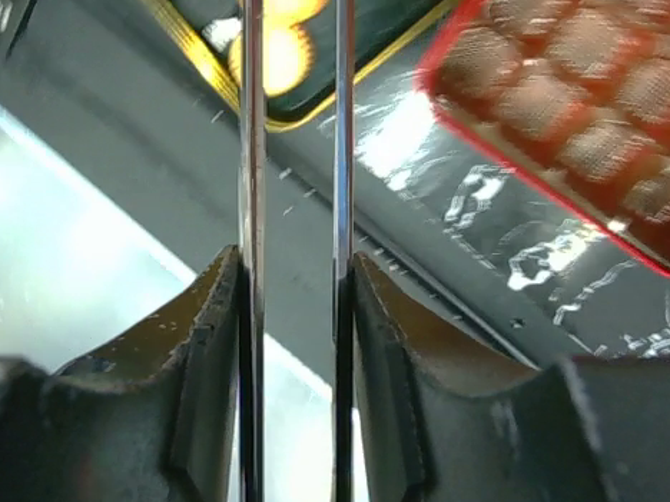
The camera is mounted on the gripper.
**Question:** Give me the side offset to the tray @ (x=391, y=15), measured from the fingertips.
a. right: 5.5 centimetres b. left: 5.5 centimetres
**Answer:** a

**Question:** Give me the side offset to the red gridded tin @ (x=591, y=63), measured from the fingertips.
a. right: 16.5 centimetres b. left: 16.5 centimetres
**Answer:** a

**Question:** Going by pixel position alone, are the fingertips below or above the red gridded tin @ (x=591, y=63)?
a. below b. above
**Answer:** a

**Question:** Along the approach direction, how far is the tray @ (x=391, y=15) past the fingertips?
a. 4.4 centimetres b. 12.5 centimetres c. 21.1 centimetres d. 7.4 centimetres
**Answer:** c

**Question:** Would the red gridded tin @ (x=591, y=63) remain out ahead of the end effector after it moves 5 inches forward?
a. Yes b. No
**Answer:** a

